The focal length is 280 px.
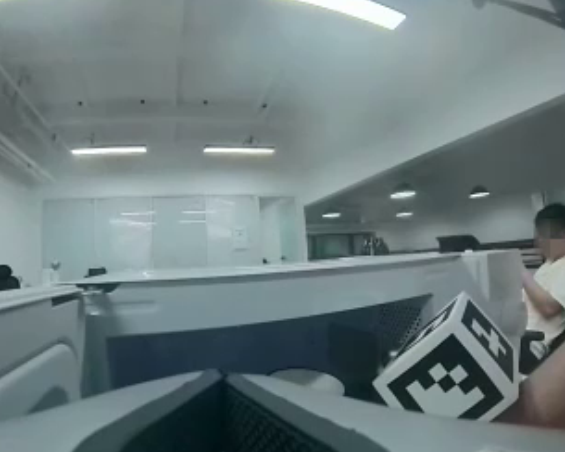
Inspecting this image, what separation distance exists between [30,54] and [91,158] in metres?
2.666

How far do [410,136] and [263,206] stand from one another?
3396 millimetres

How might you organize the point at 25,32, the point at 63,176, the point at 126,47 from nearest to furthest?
the point at 25,32 → the point at 126,47 → the point at 63,176

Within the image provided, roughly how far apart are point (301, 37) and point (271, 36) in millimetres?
414

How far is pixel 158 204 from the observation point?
5.324 metres

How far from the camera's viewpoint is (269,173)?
643.8 centimetres

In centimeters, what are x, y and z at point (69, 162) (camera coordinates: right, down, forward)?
(-431.7, -140.5, 464.1)

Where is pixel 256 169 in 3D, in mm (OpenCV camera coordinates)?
(-569, -1297, 6320)

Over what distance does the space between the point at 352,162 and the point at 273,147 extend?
1954 mm

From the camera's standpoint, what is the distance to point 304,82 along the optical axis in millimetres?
4663

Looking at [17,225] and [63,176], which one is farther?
[63,176]

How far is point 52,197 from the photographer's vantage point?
4418mm

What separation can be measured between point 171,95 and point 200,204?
7.516ft

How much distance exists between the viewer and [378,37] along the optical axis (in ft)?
11.676

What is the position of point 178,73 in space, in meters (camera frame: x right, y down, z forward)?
(-1.516, -2.413, 3.841)

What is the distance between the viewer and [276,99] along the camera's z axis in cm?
511.5

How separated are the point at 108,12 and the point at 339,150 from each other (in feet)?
14.626

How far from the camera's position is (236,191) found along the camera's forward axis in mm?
6055

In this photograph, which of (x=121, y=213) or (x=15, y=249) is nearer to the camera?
(x=15, y=249)

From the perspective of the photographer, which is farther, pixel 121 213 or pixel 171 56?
pixel 121 213

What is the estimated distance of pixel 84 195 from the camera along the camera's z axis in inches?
186.79

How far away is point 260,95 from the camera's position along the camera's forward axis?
491.1 cm

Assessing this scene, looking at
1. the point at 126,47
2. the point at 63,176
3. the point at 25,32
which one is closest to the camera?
the point at 25,32
